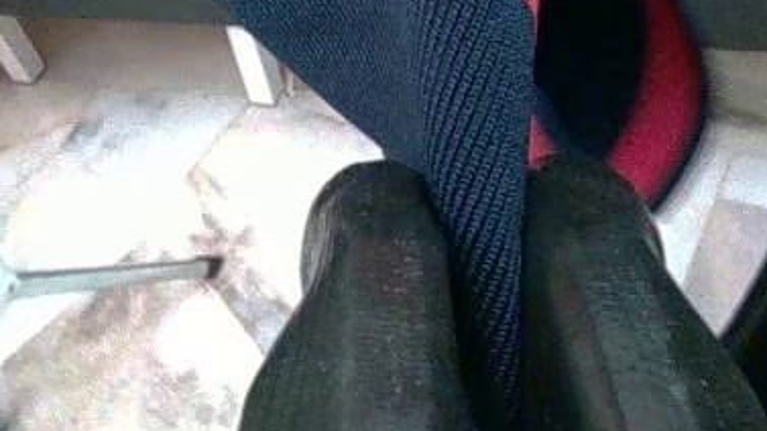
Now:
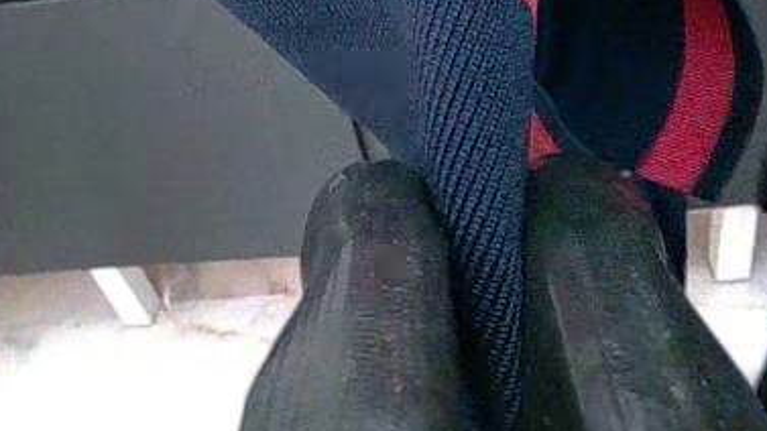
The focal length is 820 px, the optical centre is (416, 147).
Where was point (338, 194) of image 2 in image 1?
on the gripper
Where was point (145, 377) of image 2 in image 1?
[264, 147]
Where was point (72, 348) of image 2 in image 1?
[199, 113]
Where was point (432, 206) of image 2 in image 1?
on the gripper
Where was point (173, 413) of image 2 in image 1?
[288, 182]
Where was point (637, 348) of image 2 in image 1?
on the gripper
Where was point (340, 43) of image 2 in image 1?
on the gripper
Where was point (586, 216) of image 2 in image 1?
on the gripper
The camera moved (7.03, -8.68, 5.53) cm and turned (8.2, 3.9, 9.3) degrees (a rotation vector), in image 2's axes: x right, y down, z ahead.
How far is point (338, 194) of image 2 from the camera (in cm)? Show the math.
Match in image 1: it moves with the camera, so can't triangulate
Depth by eye ≈ 8.2 cm
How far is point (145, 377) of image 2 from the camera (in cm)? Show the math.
Match in image 1: (264, 147)
Lens distortion: small
Without the rotation = (264, 147) rotated by (-8.2, -3.9, -9.3) degrees = (215, 296)
Parallax in y = 296 - 377 = -81 px
Pixels from centre = 296 - 147 = 149 px
Depth = (focal length * move down - pixels from centre * move ahead) / parallax = (820 * (-8.68) - 149 * 5.53) / (-81) = (-7117.6 - 823.97) / (-81) = -7941.57 / (-81) = 98.0 cm
